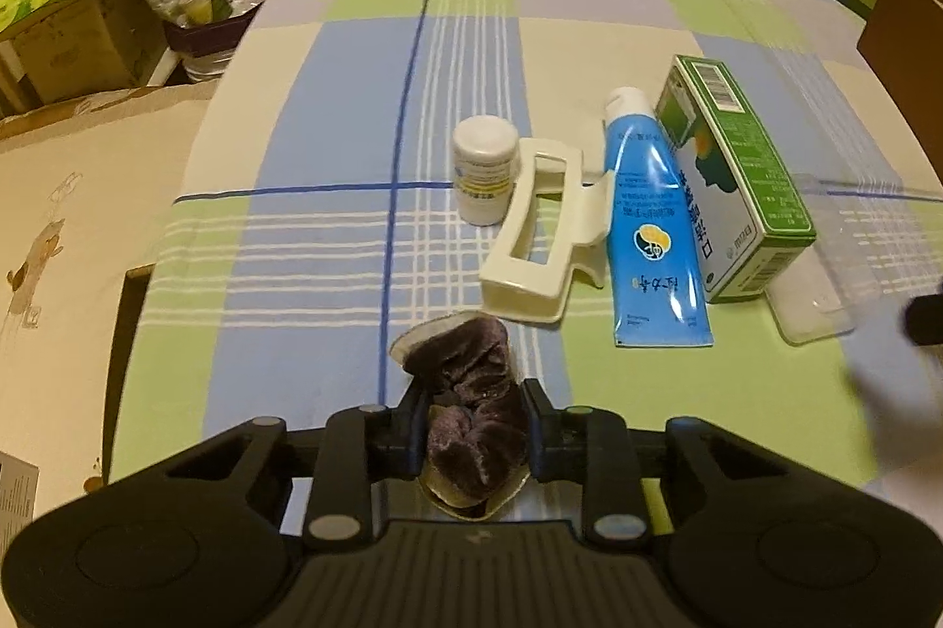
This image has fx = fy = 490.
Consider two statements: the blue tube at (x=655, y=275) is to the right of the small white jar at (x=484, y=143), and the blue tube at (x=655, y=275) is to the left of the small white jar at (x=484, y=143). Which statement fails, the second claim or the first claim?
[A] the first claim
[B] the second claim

B

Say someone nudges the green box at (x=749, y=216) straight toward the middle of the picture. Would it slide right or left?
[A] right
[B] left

B

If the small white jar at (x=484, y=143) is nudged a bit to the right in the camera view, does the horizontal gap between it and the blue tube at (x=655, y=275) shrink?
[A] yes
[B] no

A

